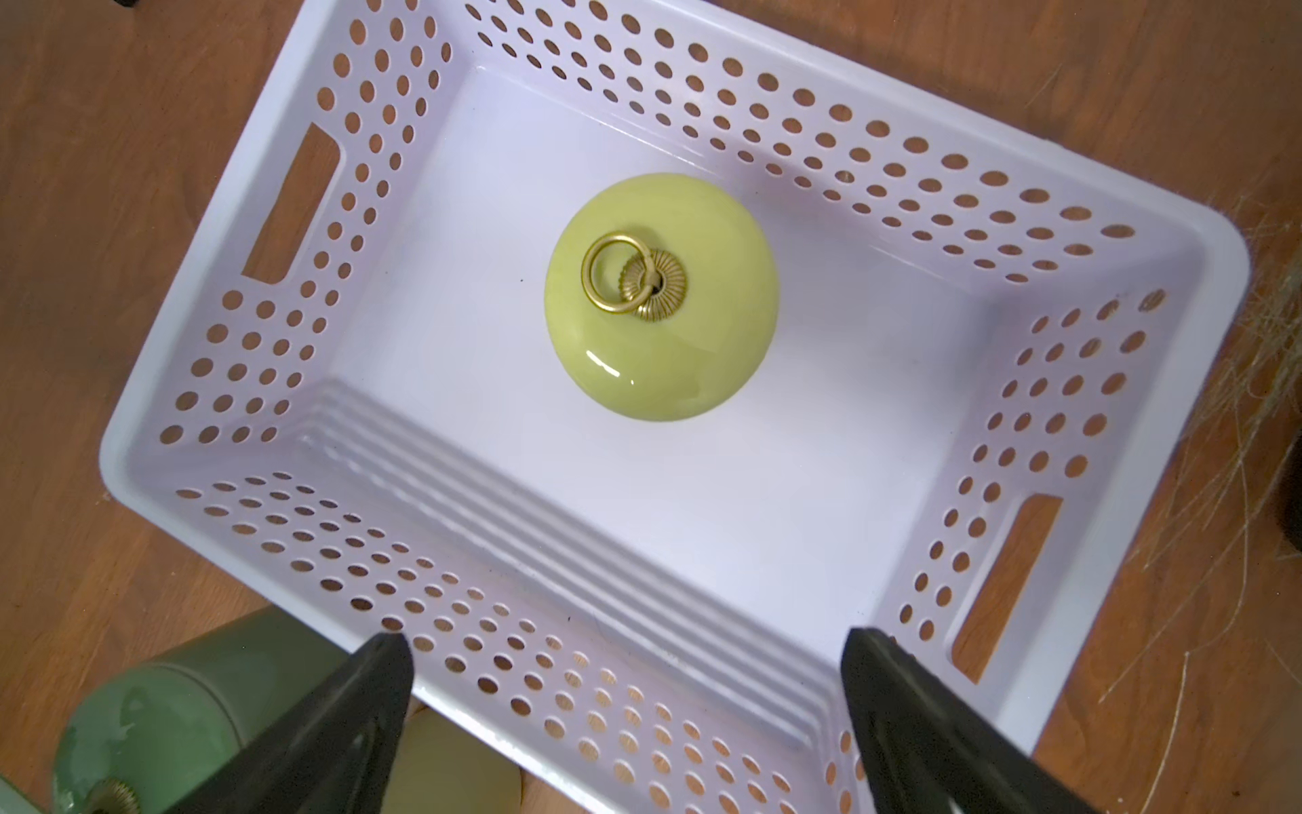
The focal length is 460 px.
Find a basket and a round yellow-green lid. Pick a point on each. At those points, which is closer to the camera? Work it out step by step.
Basket: at (621, 578), depth ≈ 23.4 cm
Round yellow-green lid: at (662, 360), depth ≈ 15.0 cm
Comparison: 15.0 < 23.4
Answer: round yellow-green lid
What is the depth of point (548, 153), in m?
0.245
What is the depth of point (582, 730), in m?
0.176
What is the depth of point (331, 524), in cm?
21.6
